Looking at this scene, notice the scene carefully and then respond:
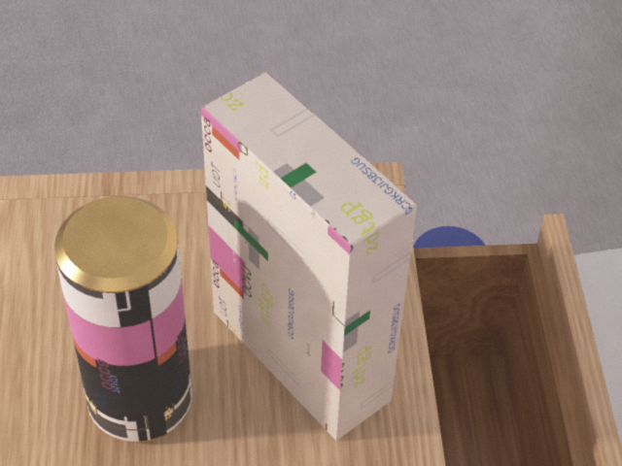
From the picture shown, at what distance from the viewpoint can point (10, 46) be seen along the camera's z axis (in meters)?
2.283

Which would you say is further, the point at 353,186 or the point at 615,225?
the point at 615,225

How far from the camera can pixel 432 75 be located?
2259 millimetres

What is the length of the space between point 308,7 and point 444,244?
140.7cm

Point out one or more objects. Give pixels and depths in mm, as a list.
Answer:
- can [126,316]: 557 mm

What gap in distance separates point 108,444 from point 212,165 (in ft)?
0.508

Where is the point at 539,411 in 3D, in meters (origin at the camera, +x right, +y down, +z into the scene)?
(0.136, 0.106, 0.767)

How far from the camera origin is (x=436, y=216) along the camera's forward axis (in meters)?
2.055

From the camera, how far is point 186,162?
2117 millimetres

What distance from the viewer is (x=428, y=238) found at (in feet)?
3.379

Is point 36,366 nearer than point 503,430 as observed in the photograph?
Yes

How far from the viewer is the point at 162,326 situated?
57.6 centimetres

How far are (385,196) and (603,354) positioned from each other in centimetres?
59.8

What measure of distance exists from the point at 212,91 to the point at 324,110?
0.644ft

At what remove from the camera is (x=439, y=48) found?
90.66 inches

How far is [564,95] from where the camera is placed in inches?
87.94

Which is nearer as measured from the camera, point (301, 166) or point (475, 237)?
point (301, 166)

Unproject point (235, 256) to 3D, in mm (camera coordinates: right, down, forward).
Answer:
(-37, 12, 630)
